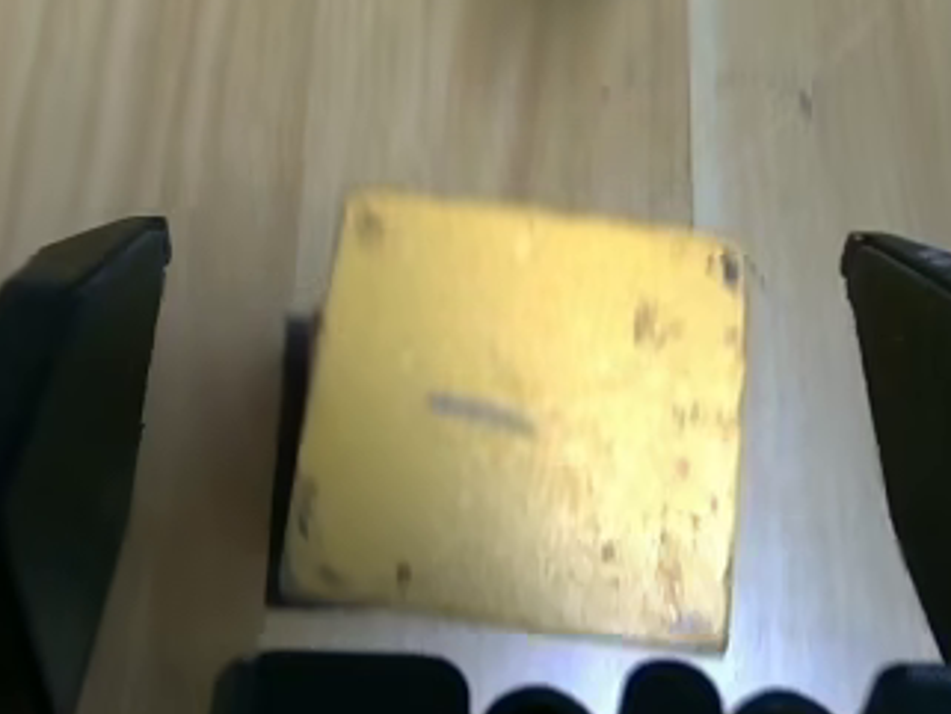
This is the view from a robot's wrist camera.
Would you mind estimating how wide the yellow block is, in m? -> 0.038 m
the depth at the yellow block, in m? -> 0.103 m
